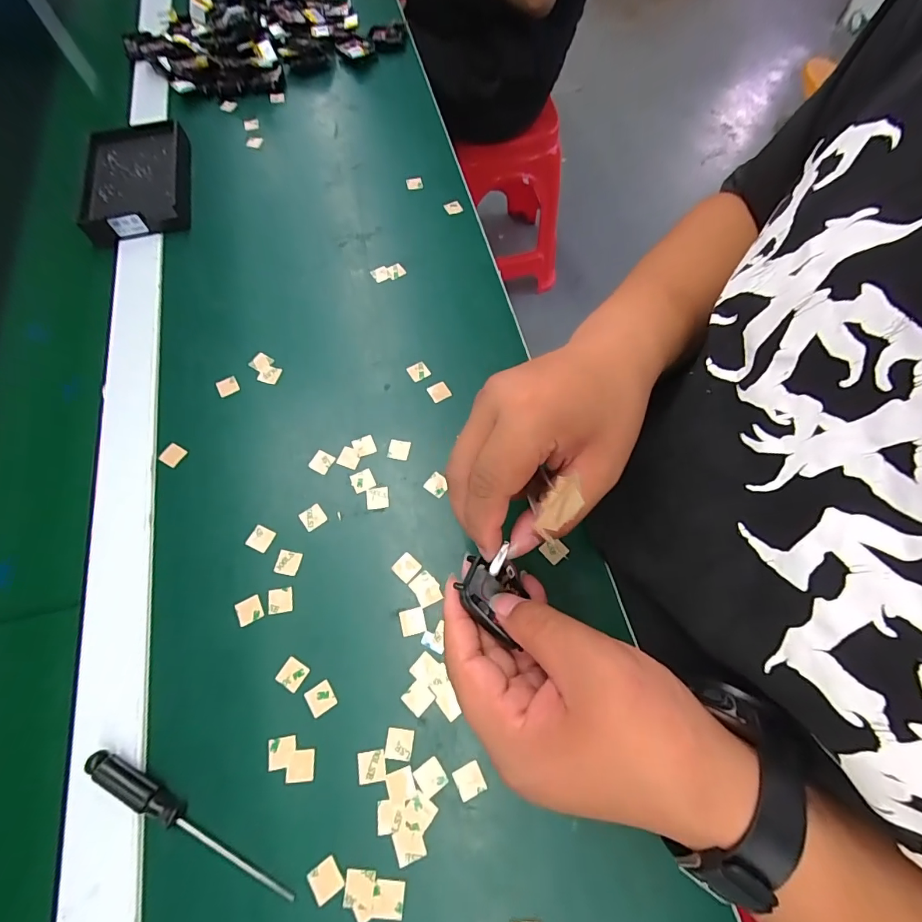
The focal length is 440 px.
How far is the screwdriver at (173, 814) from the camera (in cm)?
23.8
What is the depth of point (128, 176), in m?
0.43
